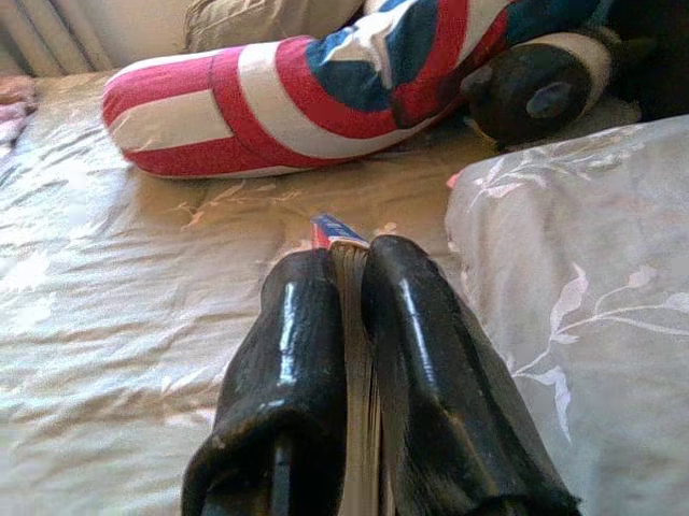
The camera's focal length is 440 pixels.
what depth is the surface at (112, 305) at
(in cm)

58.1 cm

What's the camera depth reading for the surface at (59, 442) in cm?

43.9 cm

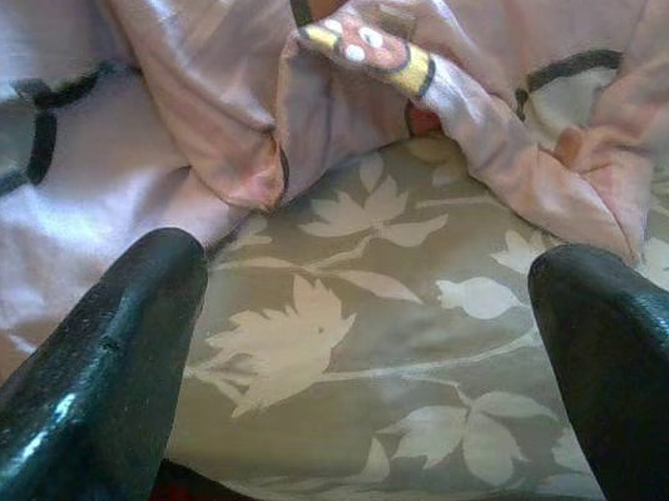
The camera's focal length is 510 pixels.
what depth is the surface at (53, 60) at
(in cm)

23.9 cm

What's the camera depth reading for the surface at (283, 21) in cm?

25.9 cm

